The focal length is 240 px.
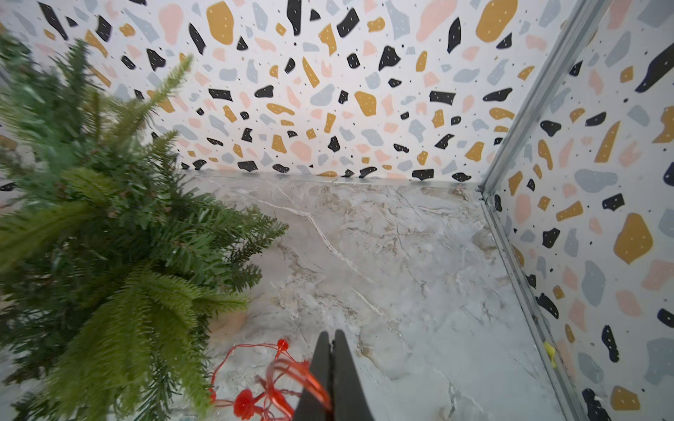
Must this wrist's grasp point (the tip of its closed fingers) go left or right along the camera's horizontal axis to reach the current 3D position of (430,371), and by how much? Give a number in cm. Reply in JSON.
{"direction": "right", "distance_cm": 15.1}

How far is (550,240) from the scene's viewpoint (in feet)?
1.456

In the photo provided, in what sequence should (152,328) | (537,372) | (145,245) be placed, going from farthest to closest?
(537,372) → (145,245) → (152,328)

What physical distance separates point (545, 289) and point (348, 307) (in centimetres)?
37.7

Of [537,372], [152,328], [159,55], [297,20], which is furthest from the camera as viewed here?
[159,55]

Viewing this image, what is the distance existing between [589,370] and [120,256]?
24.84 inches

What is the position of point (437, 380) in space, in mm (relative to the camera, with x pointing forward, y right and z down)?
(352, 157, 239)

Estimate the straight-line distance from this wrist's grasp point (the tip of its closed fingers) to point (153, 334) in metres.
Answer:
0.149

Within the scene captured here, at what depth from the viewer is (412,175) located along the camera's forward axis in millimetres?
650

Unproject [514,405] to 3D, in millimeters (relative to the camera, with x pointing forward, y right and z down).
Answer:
(330, 256, 256)

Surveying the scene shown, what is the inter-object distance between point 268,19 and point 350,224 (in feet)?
1.361

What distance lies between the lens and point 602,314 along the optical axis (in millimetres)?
348

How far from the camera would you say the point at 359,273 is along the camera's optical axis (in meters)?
0.468

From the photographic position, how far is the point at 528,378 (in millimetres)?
349

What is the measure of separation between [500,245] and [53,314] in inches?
26.50

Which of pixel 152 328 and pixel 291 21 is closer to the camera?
pixel 152 328

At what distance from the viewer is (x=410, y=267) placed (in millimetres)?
472

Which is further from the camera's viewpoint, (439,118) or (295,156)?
(295,156)

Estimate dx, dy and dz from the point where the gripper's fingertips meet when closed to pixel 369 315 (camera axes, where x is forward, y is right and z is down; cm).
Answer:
(31.9, 6.6, 12.5)

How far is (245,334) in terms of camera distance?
40.3 cm

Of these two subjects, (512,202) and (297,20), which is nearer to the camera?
(297,20)

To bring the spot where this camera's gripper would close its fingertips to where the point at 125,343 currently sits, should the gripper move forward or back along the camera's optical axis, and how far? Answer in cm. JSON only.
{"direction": "forward", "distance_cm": 5.1}

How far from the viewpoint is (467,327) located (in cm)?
39.6

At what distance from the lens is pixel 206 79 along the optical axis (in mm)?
536

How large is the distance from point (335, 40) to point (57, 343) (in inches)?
21.11

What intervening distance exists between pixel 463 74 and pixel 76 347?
634 mm

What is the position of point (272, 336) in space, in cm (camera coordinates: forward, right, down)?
(39.9, -10.0, 20.1)
